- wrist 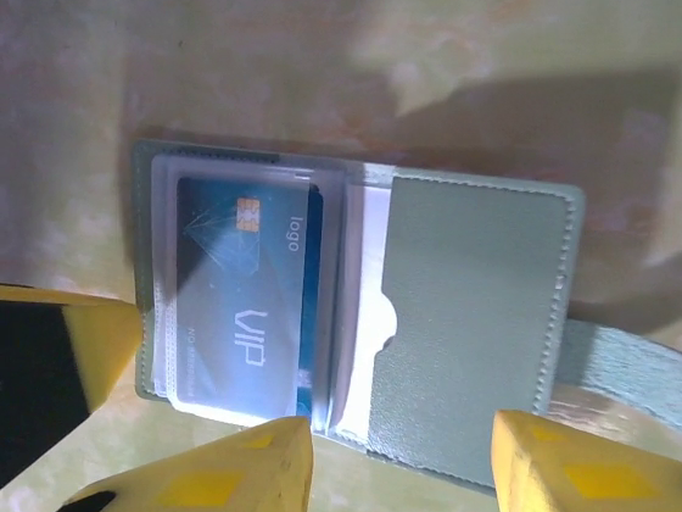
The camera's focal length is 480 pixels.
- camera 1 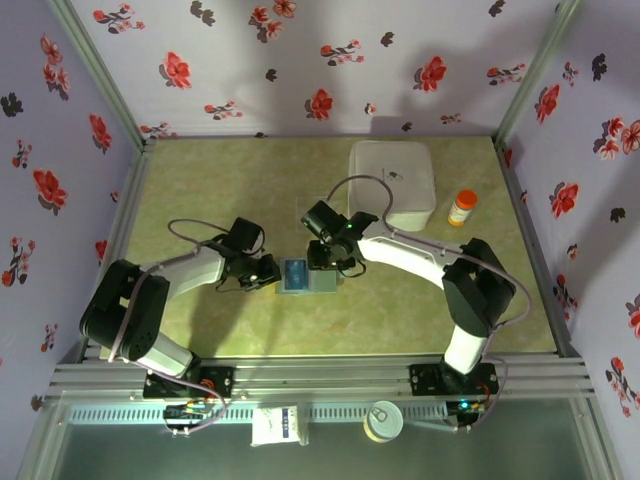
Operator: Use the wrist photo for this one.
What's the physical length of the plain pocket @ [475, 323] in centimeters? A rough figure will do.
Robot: 10 cm
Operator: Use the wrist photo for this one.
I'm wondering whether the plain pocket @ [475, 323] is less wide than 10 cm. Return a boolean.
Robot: true
